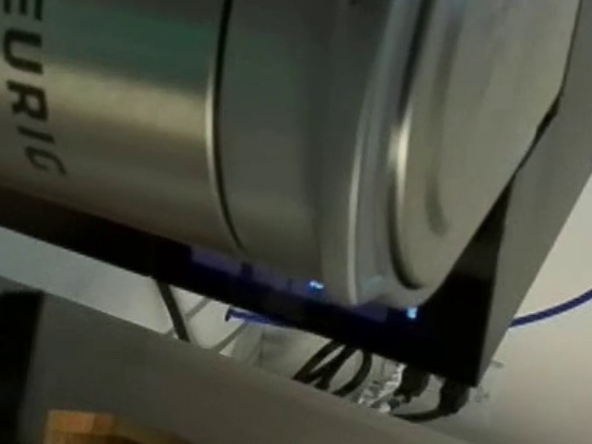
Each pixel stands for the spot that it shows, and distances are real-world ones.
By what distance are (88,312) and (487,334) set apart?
0.824 ft

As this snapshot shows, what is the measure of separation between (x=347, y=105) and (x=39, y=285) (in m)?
0.544

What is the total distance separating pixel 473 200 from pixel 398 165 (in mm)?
63

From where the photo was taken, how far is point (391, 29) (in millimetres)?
185

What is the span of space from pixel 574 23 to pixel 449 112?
5.29 inches

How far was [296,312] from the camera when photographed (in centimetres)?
37.5

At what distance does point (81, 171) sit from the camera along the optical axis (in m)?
0.228

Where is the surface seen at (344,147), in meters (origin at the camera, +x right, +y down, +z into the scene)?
(0.008, -0.013, 0.190)

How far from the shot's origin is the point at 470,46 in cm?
21.6

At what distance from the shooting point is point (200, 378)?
466 mm

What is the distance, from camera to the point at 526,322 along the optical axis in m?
1.052

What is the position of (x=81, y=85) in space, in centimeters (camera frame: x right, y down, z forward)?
(-4.4, -2.8, 21.0)

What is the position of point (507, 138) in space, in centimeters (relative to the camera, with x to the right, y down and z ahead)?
(5.2, -2.1, 27.8)

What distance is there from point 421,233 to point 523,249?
0.156m

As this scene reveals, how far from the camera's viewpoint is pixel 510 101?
26.8 cm

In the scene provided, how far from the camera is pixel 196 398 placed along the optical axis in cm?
42.7

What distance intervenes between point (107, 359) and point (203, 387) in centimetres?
4.3

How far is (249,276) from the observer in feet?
1.235
